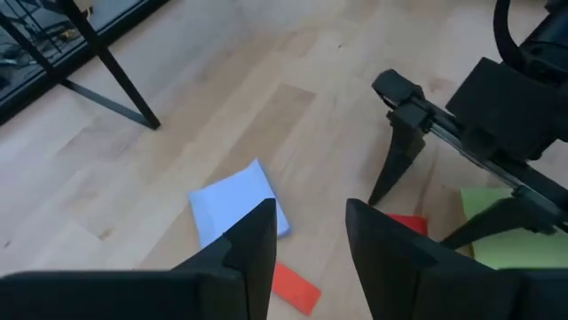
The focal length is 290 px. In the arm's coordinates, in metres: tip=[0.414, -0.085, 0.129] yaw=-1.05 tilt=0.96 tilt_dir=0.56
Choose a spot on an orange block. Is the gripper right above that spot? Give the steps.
Orange block: at (293, 288)
Spot straight below the gripper: (311, 286)
Gap right in the picture ≈ -0.014 m
Gap up in the picture ≈ -0.001 m
Picture right, in the arm's axes = (cos(yaw), sin(yaw)) = (cos(-1.05), sin(-1.05)) = (0.498, -0.867)
Picture up, in the arm's axes = (-sin(yaw), cos(yaw)) = (0.867, 0.498)
Move = gap right × picture right + gap up × picture up = -0.014 × (0.498, -0.867) + (-0.001) × (0.867, 0.498) = (-0.008, 0.012) m
Goal = tip + move = (0.414, -0.085) + (-0.008, 0.012) = (0.406, -0.073) m
Length of the move = √((-0.008)² + 0.012²) = 0.014 m
Lined up (within 0.02 m)? 0.014 < 0.02, so yes
